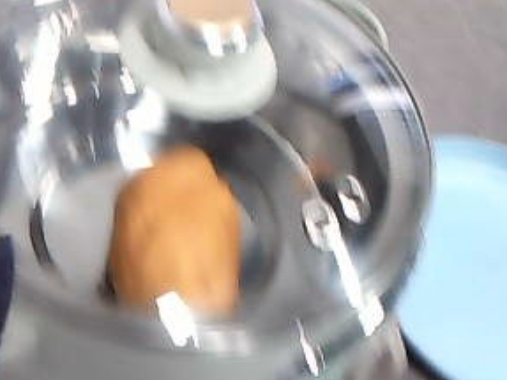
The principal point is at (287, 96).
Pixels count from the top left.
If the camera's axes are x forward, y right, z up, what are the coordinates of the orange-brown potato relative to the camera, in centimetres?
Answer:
(37.1, -5.1, -6.1)
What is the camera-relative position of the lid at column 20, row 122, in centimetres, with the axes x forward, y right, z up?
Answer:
(39.3, -13.0, -1.3)
